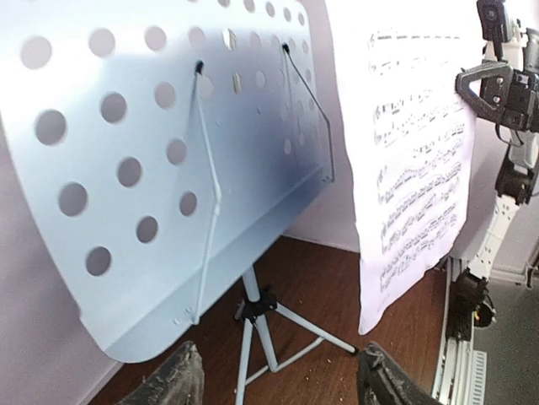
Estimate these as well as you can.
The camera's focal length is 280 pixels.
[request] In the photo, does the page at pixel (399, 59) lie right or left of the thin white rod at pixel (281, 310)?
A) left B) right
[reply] B) right
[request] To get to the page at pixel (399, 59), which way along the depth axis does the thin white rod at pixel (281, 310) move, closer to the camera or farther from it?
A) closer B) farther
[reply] A) closer
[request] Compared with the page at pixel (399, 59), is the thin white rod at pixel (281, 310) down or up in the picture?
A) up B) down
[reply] B) down
